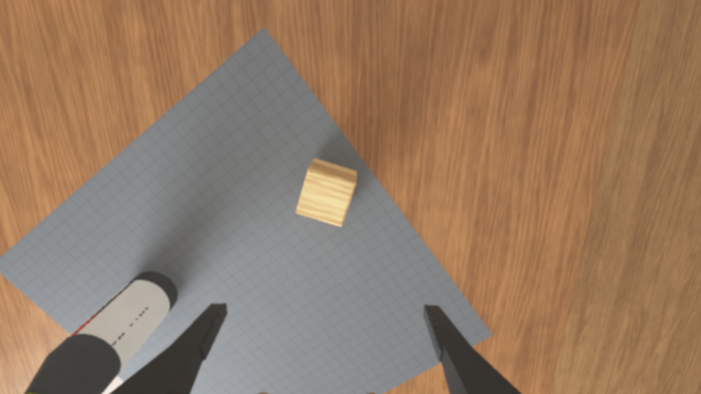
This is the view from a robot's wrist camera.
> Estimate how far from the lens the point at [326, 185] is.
0.255 m
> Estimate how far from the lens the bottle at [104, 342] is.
0.245 m
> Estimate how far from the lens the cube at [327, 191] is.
0.257 m
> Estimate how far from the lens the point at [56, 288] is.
0.332 m
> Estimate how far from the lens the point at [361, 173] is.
0.288 m
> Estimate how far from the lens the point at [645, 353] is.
1.095 m
